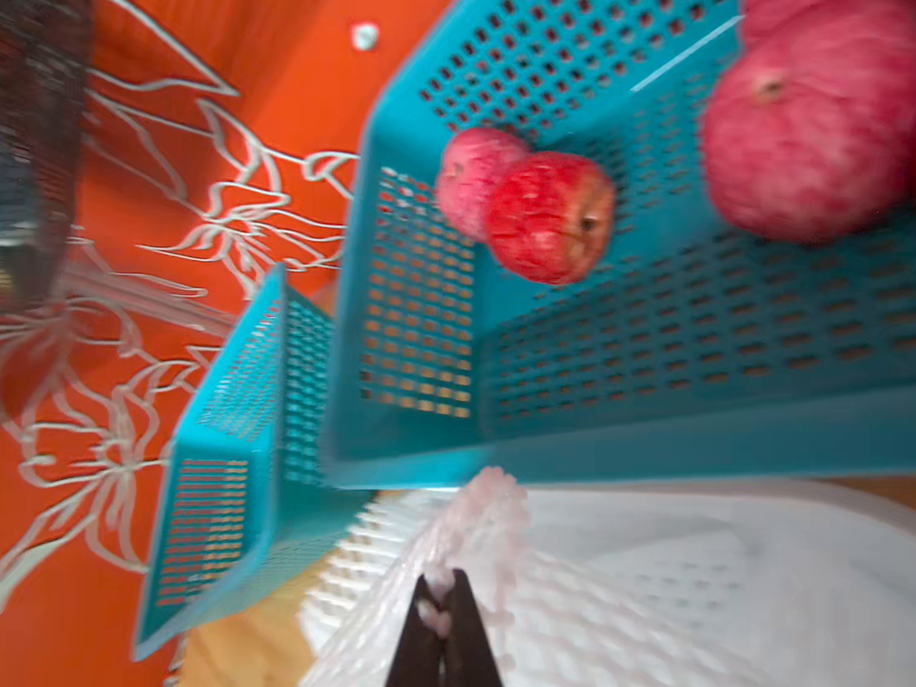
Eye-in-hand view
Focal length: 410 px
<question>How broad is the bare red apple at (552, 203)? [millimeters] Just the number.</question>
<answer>68</answer>
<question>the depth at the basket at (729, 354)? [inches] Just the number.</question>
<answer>7.2</answer>
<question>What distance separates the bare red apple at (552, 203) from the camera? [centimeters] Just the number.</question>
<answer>21.0</answer>
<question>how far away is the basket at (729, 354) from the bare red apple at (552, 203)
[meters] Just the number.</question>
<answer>0.105</answer>
